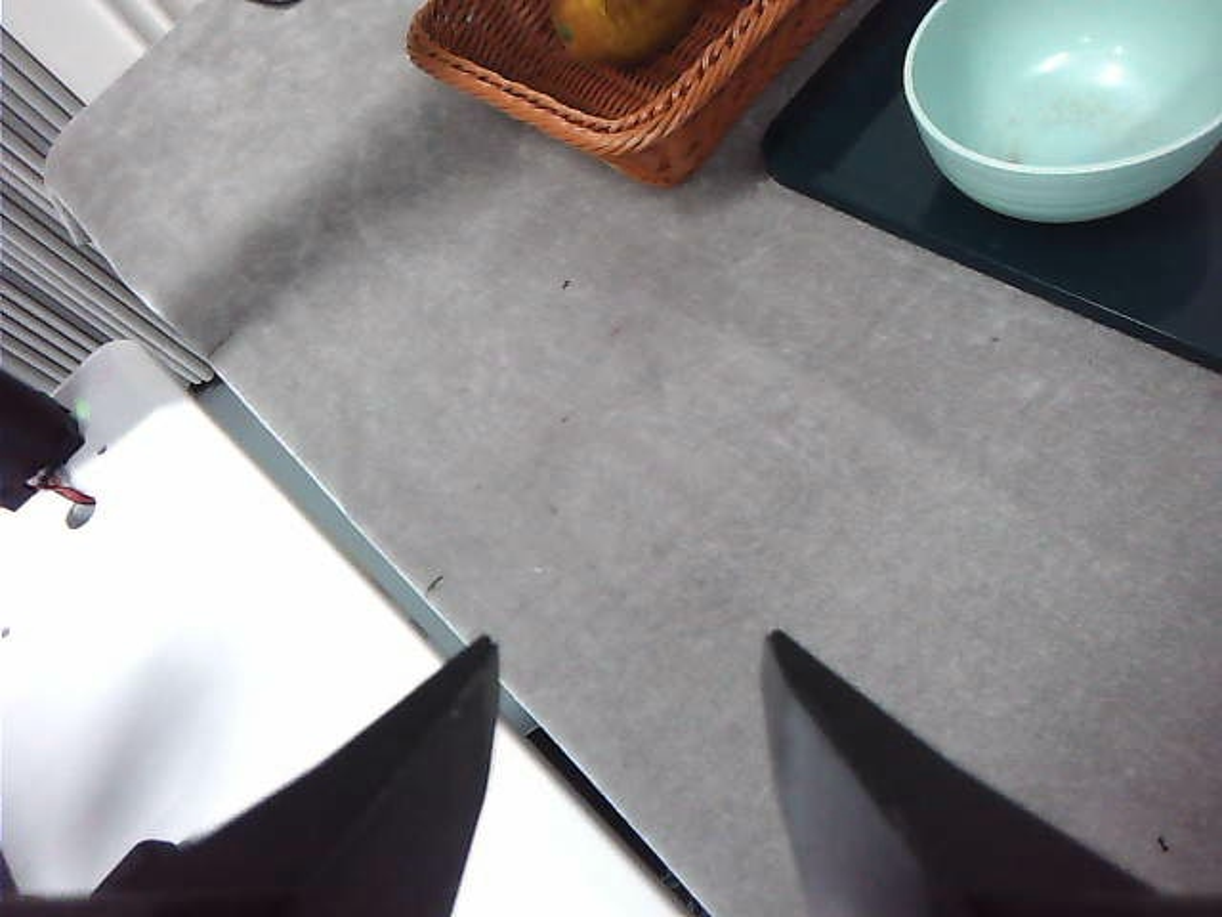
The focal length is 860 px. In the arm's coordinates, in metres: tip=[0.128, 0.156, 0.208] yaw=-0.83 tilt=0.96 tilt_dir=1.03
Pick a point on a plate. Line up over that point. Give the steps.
Plate: at (860, 163)
Where the gripper would land: (846, 835)
Offset right in the image ~ 0.042 m
Offset up in the image ~ 0.279 m
Image right, in the arm's axes = (cos(yaw), sin(yaw)) = (cos(-0.83), sin(-0.83)) = (0.675, -0.738)
Image up, in the arm's axes = (-sin(yaw), cos(yaw)) = (0.738, 0.675)
Move = offset right * image right + offset up * image up = 0.042 * (0.675, -0.738) + 0.279 * (0.738, 0.675) = (0.234, 0.157) m
Target = tip + move = (0.128, 0.156) + (0.234, 0.157) = (0.362, 0.313) m
Distance to move = sqrt(0.234**2 + 0.157**2) = 0.282 m
Lined up already (within 0.02 m)? 0.282 >= 0.02, so no
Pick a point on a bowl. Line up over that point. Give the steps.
Bowl: at (1060, 96)
Where the gripper would land: (846, 835)
Offset right in the image ~ 0.126 m
Offset up in the image ~ 0.282 m
Image right, in the arm's axes = (cos(yaw), sin(yaw)) = (cos(-0.83), sin(-0.83)) = (0.675, -0.738)
Image up, in the arm's axes = (-sin(yaw), cos(yaw)) = (0.738, 0.675)
Move = offset right * image right + offset up * image up = 0.126 * (0.675, -0.738) + 0.282 * (0.738, 0.675) = (0.293, 0.097) m
Target = tip + move = (0.128, 0.156) + (0.293, 0.097) = (0.421, 0.253) m
Distance to move = sqrt(0.293**2 + 0.097**2) = 0.309 m
Lined up already (within 0.02 m)? 0.309 >= 0.02, so no
